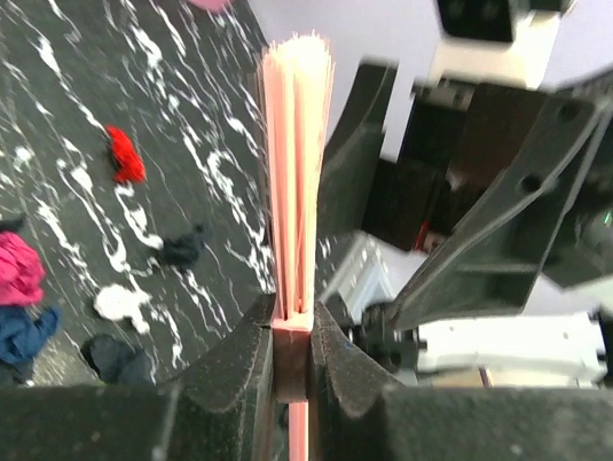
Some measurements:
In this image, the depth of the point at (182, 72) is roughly 52.4 centimetres.
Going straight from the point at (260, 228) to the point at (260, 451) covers 49.2 centimetres.
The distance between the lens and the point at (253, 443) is 7.2 centimetres.
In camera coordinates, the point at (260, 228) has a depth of 57.2 centimetres.
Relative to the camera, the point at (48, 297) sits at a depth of 33.1 centimetres.
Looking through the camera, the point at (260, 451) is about 8.5 centimetres away.
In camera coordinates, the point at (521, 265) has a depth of 20.2 centimetres.
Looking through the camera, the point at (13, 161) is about 33.7 centimetres away.
